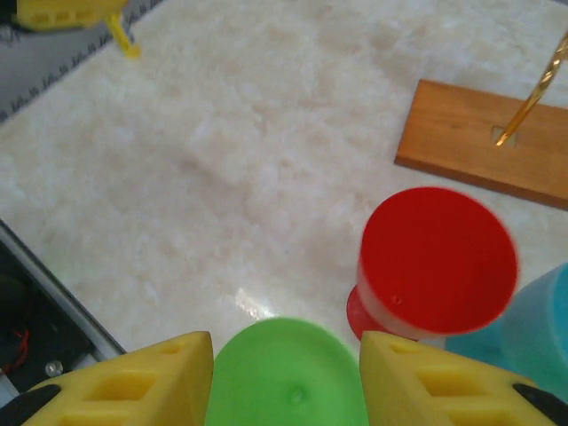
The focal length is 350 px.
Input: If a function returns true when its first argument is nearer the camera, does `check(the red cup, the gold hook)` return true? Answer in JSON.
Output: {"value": "yes"}
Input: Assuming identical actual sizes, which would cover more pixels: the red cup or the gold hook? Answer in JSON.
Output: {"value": "the red cup"}
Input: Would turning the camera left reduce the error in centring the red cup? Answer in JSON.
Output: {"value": "no"}
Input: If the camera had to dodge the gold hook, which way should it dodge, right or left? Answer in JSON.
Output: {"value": "left"}
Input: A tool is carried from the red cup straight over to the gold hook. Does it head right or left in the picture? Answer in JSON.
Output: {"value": "right"}
